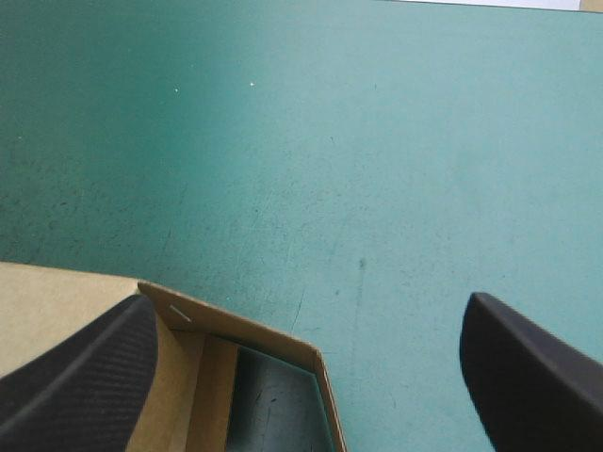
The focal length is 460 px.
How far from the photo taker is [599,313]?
0.429 metres

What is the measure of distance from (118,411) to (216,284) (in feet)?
1.134

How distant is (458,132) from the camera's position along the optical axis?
51.3 centimetres

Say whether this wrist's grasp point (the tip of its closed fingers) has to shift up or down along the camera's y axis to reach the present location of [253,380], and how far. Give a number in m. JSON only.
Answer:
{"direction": "down", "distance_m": 0.122}

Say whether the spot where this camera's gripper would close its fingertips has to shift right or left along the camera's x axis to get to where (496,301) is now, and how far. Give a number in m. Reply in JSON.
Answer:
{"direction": "right", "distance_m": 0.046}

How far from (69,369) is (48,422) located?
0.41 inches

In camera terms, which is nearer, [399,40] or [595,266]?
[595,266]

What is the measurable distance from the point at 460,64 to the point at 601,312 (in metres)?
0.304

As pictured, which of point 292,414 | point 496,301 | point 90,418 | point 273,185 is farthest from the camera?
point 273,185

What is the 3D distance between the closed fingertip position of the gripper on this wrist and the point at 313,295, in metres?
0.320

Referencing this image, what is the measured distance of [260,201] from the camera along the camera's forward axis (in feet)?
1.569

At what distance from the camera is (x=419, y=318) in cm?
42.7

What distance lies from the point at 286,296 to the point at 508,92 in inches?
13.52

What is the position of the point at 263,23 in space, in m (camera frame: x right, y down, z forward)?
(-0.046, -0.225, 0.580)

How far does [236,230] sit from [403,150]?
0.198m

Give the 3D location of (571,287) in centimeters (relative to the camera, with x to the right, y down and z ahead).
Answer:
(25.3, 7.8, 44.0)

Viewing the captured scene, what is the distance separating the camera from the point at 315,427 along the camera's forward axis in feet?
1.284

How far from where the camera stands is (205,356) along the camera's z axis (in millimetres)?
407

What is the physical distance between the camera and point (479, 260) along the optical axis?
0.451m

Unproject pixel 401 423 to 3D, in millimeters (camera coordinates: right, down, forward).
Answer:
(85, 183, 392)

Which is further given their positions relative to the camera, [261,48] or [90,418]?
[261,48]

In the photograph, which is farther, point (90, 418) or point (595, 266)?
point (595, 266)

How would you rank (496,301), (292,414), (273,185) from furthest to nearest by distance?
(273,185), (292,414), (496,301)

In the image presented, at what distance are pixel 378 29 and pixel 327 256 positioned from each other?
30.1 centimetres

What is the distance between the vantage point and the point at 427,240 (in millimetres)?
459

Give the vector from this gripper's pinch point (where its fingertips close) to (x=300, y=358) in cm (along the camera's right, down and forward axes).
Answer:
(-0.2, 8.7, 23.9)

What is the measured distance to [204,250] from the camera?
0.456m
